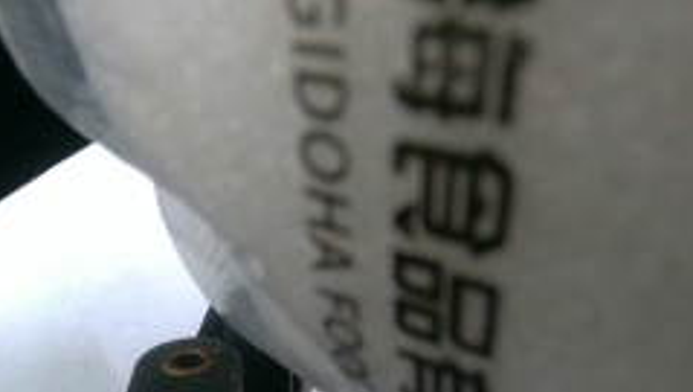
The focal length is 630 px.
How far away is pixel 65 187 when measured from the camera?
33.6cm

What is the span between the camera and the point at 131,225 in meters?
0.300

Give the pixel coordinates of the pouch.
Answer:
(610, 172)

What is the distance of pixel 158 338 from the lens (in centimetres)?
24.7

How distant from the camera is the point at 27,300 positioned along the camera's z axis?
0.281 metres

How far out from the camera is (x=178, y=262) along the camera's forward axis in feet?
0.900

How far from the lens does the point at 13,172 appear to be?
14.17 inches
